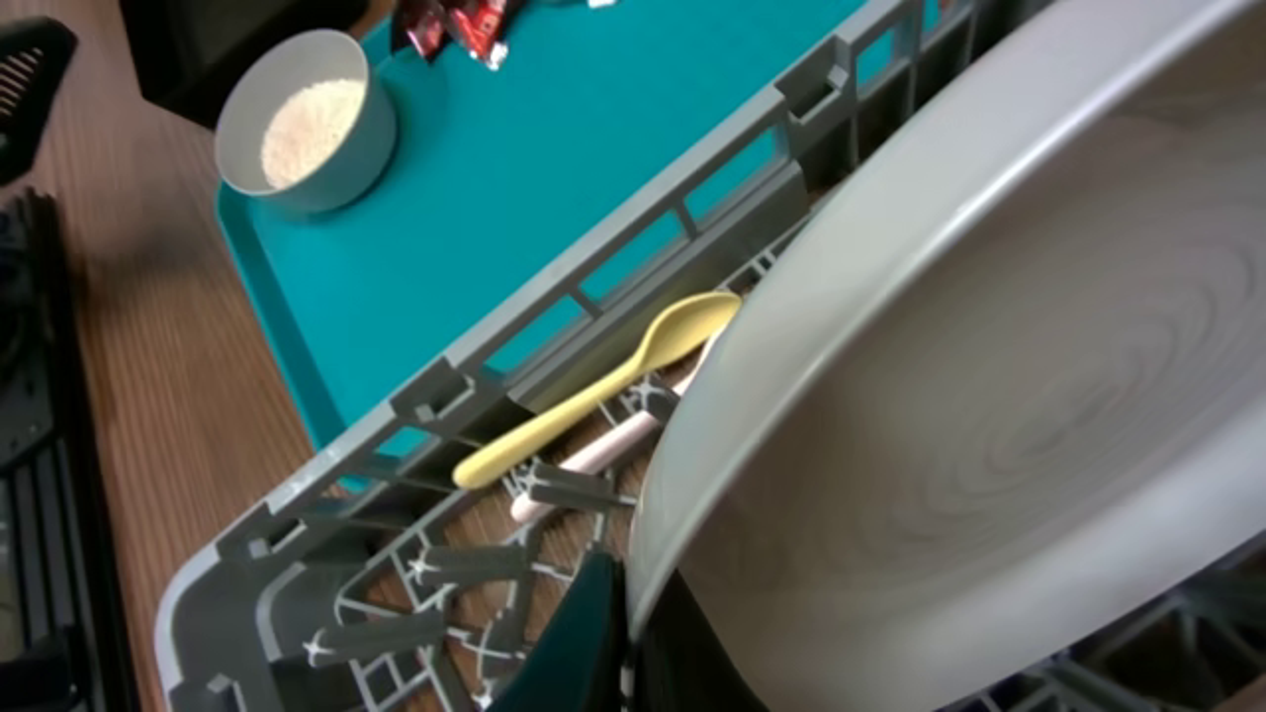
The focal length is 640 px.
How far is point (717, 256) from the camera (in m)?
0.283
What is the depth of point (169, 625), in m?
0.252
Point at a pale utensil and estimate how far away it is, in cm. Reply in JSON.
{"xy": [697, 317], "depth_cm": 29.1}
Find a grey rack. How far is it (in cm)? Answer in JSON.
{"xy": [273, 633], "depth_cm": 28.4}
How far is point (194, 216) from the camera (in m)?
0.482
